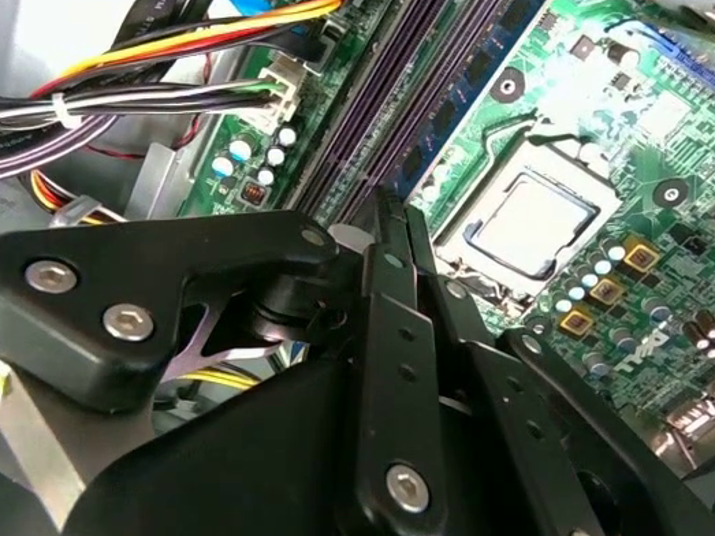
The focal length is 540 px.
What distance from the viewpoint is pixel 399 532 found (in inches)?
2.31

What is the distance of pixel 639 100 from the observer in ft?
0.597

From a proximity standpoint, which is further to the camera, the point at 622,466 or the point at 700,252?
the point at 700,252

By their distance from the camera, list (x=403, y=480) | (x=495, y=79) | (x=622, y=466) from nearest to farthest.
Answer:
(x=403, y=480)
(x=622, y=466)
(x=495, y=79)

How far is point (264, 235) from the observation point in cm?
10.6

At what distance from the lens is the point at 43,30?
0.647 ft

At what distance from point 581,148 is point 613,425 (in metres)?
0.117

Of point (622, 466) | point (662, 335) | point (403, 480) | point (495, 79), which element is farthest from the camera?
point (662, 335)

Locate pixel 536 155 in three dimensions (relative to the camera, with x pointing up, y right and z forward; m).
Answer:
(0.040, 0.063, 0.191)

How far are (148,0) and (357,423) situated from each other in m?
0.112

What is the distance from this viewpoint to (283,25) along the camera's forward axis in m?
0.141

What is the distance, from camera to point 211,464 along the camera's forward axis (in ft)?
0.208

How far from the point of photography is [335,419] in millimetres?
79

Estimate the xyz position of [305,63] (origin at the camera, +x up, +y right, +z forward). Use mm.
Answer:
(65, -17, 171)

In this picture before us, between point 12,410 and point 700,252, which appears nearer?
point 12,410

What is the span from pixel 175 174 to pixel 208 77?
0.141ft

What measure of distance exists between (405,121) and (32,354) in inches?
5.77

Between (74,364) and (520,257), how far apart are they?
176 millimetres

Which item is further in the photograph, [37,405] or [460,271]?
[460,271]

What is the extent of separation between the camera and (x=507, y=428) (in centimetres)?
8.2

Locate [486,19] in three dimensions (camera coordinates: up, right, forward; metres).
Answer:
(0.078, 0.041, 0.169)

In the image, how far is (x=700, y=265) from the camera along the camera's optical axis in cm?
21.4

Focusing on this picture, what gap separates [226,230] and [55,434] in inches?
1.84
